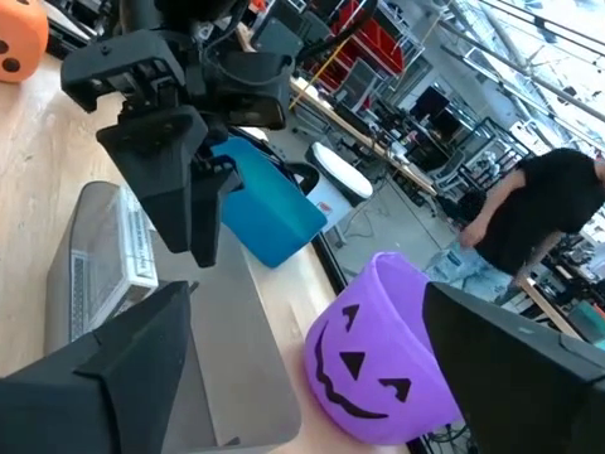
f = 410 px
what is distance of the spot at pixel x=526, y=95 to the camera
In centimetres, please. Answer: The camera is 499.7cm from the spot at pixel x=526, y=95.
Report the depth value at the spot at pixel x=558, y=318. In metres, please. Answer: 2.463m from the camera.
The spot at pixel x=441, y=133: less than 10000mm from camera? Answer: Yes.
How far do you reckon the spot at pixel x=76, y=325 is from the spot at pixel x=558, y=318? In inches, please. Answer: Looks like 109.7in.
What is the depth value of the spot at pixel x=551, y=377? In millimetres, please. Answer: 67mm from the camera.
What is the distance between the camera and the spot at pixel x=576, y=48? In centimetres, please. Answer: Maybe 473.6cm.
